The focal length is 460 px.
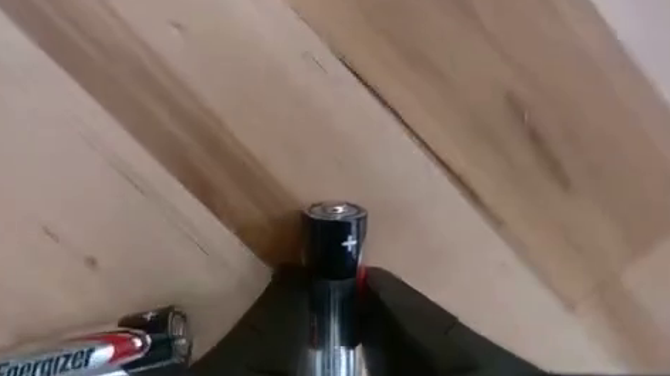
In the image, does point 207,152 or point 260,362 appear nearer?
point 260,362

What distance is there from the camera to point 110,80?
0.293 ft

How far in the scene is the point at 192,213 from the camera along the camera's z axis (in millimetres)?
96

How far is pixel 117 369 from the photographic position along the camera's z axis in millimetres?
98

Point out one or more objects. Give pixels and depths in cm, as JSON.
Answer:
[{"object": "silver-and-black battery", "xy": [83, 354], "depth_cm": 9.8}, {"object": "black battery", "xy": [332, 254], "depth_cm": 9.2}]

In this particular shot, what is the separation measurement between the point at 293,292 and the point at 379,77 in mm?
45

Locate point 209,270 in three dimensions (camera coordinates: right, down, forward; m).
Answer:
(-0.028, 0.018, 0.100)

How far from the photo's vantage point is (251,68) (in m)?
0.09

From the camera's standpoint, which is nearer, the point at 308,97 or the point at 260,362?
the point at 260,362

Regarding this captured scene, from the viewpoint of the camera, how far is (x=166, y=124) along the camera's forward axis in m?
0.09

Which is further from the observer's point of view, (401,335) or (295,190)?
(295,190)

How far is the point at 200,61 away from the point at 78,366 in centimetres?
7.2

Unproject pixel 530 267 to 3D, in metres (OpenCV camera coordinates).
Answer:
(0.042, 0.018, 0.104)

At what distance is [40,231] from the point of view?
0.10 m

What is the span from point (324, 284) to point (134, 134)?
0.05 metres

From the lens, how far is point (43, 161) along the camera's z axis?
9.2 centimetres

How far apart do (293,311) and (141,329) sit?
0.04 metres

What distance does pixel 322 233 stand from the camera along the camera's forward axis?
0.300 feet
